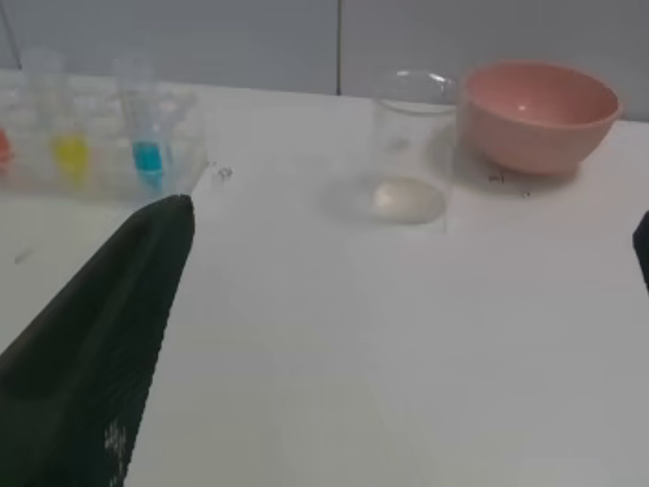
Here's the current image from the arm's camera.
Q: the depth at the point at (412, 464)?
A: 12.9 inches
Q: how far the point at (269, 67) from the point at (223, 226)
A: 10.8 inches
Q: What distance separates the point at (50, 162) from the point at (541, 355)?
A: 17.3 inches
